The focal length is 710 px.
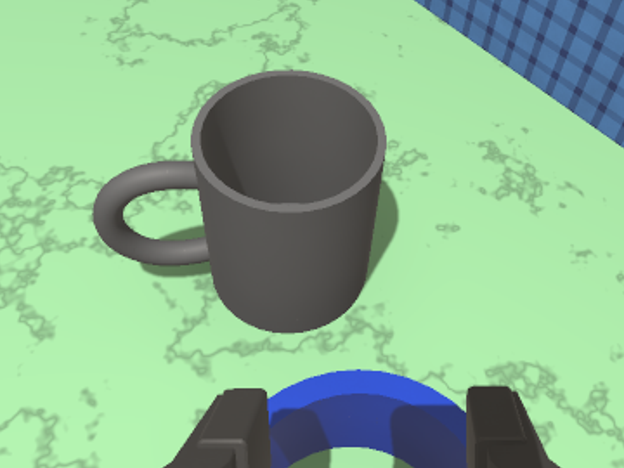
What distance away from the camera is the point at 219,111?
0.834 feet

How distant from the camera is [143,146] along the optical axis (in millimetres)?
343

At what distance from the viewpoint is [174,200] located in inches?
12.81

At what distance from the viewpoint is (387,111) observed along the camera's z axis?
36.1 cm

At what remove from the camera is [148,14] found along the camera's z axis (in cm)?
39.8

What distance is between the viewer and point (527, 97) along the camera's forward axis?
37.0 cm

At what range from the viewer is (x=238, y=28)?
0.394m

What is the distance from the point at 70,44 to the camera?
382 mm

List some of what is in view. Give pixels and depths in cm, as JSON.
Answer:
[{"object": "mug", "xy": [276, 163], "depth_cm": 29.8}]
